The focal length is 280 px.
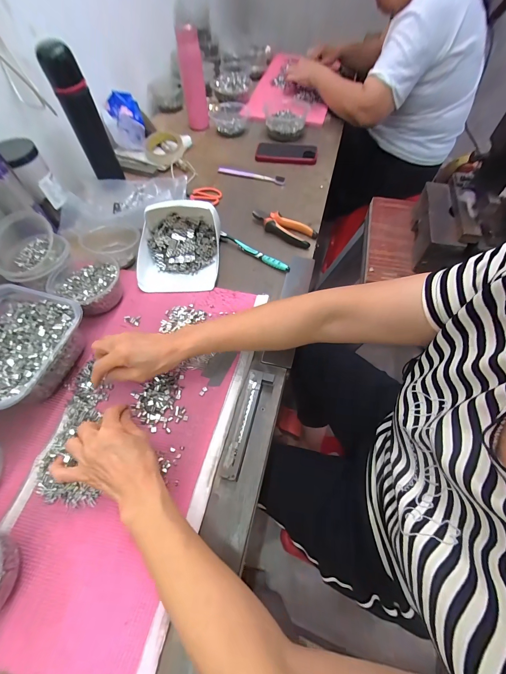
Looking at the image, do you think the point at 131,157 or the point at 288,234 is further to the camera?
the point at 131,157

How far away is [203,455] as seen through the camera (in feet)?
1.230

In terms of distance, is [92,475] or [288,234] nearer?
[92,475]

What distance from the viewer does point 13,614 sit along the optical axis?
0.293 m

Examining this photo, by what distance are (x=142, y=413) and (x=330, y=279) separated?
0.818m

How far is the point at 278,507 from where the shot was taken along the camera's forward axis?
0.539 m

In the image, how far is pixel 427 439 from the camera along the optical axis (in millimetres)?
281

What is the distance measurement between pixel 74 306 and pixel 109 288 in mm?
65

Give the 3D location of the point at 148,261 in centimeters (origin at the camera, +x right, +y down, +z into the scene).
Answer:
(-20.5, -14.8, 54.3)

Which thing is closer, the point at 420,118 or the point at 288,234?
the point at 288,234

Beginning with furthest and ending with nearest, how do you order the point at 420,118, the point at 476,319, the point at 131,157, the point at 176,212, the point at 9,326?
the point at 420,118
the point at 131,157
the point at 176,212
the point at 9,326
the point at 476,319

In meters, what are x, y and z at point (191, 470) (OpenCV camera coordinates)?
(-0.081, 0.176, 0.365)

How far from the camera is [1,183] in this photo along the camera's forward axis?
0.495 metres

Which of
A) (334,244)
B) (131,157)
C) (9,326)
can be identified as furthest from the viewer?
(334,244)

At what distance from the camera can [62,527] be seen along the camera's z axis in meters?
0.339

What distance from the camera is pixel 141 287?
520 millimetres

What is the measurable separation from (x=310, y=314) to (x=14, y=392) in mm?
400

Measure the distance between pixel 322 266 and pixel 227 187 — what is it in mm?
872

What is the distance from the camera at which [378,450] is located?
1.388ft

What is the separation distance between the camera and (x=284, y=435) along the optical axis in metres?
1.051

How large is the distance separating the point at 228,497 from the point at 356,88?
1.082 meters

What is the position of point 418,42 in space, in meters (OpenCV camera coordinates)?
(0.441, -0.787, 0.738)

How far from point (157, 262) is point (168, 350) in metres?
0.249
